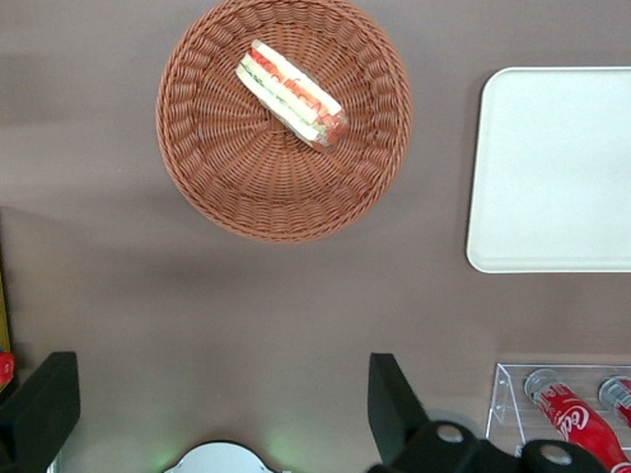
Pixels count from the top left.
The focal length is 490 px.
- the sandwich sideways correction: right 4.2 centimetres
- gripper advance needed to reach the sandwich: 37.0 centimetres
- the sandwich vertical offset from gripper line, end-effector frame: up 10.3 centimetres
